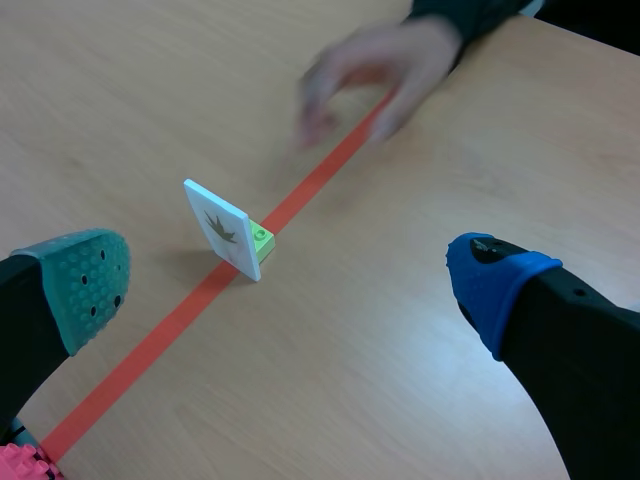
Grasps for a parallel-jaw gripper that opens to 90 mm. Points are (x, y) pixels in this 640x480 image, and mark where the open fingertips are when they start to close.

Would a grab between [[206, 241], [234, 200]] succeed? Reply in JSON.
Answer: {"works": true}

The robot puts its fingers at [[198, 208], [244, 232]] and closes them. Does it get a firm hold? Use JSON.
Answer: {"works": false, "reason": "too_narrow"}

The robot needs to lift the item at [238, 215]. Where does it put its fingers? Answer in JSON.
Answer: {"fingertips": [[178, 197], [267, 253]]}

